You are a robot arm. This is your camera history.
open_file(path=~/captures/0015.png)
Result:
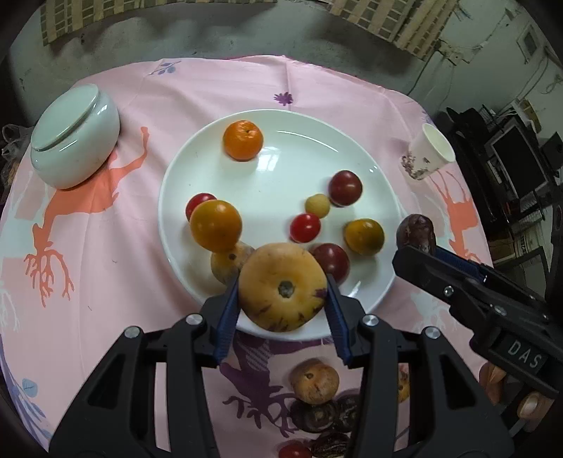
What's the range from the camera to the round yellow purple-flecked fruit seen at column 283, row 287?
From the viewpoint of this photo, the round yellow purple-flecked fruit seen at column 283, row 287 is 3.8 inches away.
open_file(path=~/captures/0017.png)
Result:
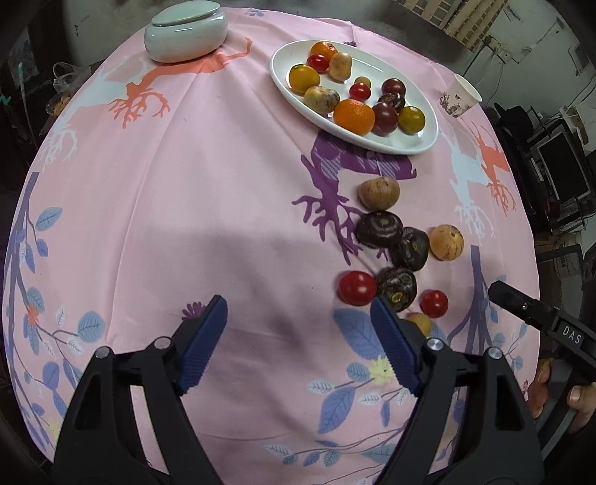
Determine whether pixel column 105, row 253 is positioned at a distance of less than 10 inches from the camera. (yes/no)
Yes
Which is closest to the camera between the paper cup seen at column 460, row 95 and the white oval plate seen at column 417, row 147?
Between the paper cup seen at column 460, row 95 and the white oval plate seen at column 417, row 147, the lens is nearest to the white oval plate.
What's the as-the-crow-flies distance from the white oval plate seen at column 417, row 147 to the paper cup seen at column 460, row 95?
The real-world distance between the white oval plate seen at column 417, row 147 and the paper cup seen at column 460, row 95 is approximately 8.6 inches.
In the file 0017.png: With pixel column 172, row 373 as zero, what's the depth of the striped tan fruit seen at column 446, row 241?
The distance from the camera to the striped tan fruit seen at column 446, row 241 exceeds that to pixel column 172, row 373 by 6.0 inches.
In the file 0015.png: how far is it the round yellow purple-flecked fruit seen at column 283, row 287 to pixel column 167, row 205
As the crow flies, the round yellow purple-flecked fruit seen at column 283, row 287 to pixel column 167, row 205 is 5.3 inches.
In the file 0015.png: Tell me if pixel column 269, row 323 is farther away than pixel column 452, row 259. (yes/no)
No
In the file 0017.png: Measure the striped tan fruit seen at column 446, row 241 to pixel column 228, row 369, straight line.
distance from the striped tan fruit seen at column 446, row 241 to pixel column 228, row 369 is roughly 9.6 inches
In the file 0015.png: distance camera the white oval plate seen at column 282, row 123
From where the picture was taken, the white oval plate seen at column 282, row 123 is about 9.9 inches away.
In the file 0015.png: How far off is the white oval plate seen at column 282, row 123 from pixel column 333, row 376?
Measured point to point, pixel column 333, row 376 and the white oval plate seen at column 282, row 123 are 11.1 inches apart.
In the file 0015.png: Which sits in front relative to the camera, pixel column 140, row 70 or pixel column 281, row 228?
Measured from the camera, the closer of pixel column 140, row 70 and pixel column 281, row 228 is pixel column 281, row 228.
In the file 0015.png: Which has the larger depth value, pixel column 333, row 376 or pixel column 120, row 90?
Of pixel column 333, row 376 and pixel column 120, row 90, the one sitting further away is pixel column 120, row 90.
